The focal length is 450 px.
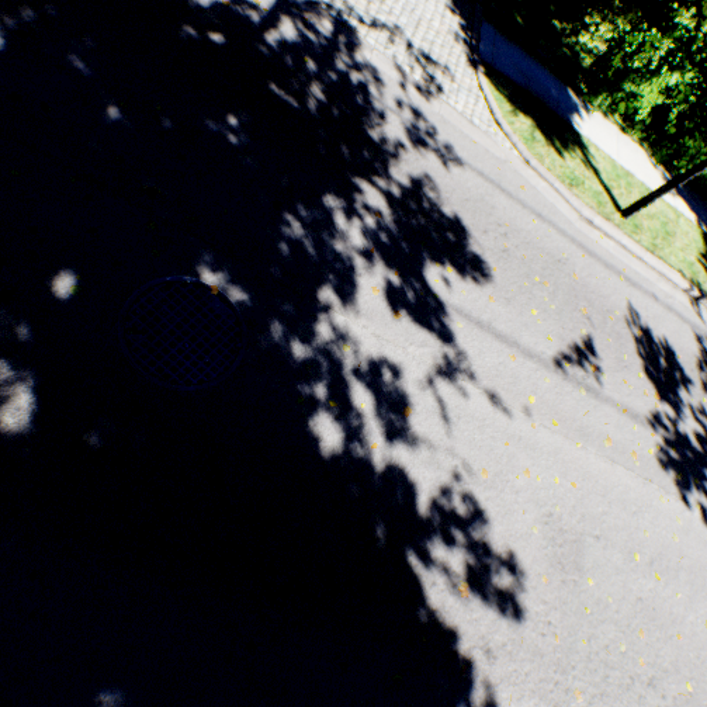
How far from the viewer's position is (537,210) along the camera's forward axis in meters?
7.75

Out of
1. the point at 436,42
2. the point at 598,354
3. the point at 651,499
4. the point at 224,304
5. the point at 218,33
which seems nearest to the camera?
the point at 224,304

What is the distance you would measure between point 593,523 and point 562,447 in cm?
100

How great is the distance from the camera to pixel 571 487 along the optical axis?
5951mm

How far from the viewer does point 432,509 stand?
16.0 ft

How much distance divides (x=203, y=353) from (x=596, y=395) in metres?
5.68

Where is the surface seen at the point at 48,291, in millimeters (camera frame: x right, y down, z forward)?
(-2661, -535, 3783)

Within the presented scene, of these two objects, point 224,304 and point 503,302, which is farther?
point 503,302

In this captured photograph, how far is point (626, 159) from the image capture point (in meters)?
9.81

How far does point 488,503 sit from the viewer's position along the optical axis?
5236mm

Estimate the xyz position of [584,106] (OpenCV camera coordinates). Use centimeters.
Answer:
(477, -514, 975)

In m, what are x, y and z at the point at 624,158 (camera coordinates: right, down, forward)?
(5.63, -4.07, 9.80)

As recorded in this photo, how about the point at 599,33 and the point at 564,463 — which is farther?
the point at 599,33

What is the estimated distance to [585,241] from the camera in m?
8.19

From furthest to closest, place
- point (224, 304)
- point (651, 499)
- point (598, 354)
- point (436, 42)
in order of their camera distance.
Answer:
point (436, 42), point (598, 354), point (651, 499), point (224, 304)

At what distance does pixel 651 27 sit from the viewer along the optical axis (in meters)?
8.55

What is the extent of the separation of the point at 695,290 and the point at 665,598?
19.8ft

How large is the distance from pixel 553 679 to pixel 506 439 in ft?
8.42

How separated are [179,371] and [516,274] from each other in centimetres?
511

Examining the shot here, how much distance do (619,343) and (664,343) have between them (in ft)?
4.30

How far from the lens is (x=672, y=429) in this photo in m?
7.44

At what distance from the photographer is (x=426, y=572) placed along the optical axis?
4585 mm

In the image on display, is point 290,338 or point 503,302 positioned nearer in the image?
point 290,338
